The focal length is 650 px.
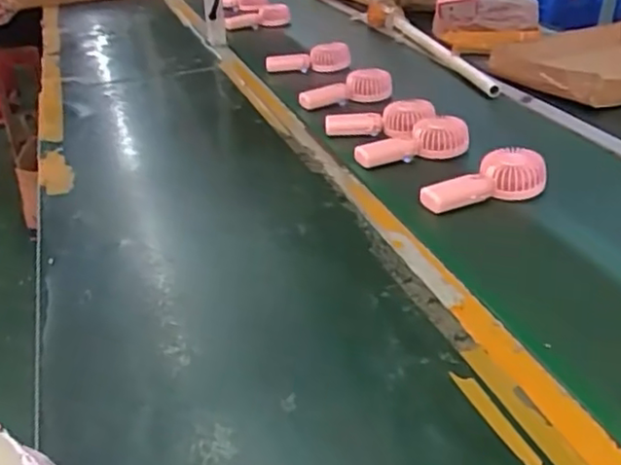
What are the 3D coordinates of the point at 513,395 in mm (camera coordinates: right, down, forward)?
(177, 142, 564)

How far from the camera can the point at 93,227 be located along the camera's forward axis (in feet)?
2.722

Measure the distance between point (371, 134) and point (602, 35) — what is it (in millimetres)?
785

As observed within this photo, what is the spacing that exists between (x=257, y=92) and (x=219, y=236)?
53.4cm

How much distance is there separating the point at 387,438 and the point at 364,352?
10.3 cm

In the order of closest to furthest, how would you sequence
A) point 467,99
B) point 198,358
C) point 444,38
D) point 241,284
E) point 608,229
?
point 198,358, point 241,284, point 608,229, point 467,99, point 444,38

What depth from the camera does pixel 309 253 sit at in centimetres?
76.9

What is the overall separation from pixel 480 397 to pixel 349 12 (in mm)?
1439

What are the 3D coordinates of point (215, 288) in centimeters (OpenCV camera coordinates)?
(-10.7, 6.3, 73.1)

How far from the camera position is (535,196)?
89.5cm

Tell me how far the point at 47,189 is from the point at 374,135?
20.10 inches

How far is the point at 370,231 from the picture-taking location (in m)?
0.807

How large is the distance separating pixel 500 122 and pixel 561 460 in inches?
32.07

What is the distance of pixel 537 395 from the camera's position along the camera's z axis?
1.863 feet

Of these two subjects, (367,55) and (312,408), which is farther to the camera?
(367,55)

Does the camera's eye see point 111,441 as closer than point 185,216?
Yes

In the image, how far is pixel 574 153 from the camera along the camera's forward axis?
1.037 meters

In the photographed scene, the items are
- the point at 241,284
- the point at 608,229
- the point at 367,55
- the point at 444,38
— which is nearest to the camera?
the point at 241,284

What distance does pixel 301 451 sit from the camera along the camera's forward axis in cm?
52.4

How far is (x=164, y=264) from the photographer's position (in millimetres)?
772

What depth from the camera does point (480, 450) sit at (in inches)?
20.26

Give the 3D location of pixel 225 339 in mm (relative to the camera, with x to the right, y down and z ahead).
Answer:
(-85, 106, 648)

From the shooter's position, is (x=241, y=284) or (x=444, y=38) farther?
(x=444, y=38)
